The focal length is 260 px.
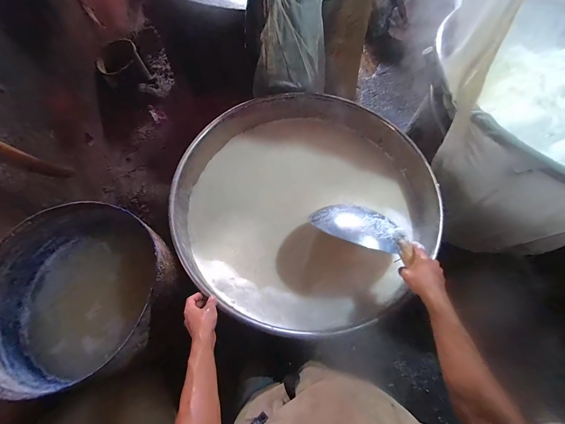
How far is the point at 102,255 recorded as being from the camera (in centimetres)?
113.4

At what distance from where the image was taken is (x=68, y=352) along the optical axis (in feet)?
2.919

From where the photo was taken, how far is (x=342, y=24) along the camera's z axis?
1.417 m

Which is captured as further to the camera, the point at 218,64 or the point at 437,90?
the point at 218,64

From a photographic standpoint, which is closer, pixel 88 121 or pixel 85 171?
pixel 85 171

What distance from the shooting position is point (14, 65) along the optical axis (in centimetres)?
117.2

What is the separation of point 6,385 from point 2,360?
11.0 centimetres

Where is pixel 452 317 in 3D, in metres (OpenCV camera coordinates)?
(0.312, 0.193, 0.471)

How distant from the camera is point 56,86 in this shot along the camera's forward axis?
1396mm

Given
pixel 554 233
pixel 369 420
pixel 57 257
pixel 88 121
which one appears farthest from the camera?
pixel 88 121

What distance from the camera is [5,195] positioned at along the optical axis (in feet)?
3.255

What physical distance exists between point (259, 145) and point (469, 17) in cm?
82.2

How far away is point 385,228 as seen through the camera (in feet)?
2.014

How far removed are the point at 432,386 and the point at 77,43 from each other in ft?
7.533

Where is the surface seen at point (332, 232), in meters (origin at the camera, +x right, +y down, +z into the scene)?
(0.118, 0.048, 0.609)

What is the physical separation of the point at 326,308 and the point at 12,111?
5.043 feet

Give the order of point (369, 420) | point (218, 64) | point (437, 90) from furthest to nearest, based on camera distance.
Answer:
point (218, 64)
point (437, 90)
point (369, 420)

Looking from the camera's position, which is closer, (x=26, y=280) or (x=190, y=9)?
(x=26, y=280)

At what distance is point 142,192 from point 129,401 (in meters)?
1.120

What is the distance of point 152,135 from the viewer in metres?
1.779

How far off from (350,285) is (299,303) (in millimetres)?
158

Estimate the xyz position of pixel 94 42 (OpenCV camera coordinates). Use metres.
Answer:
(-1.229, -1.108, 1.672)

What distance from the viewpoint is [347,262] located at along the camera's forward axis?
778 mm
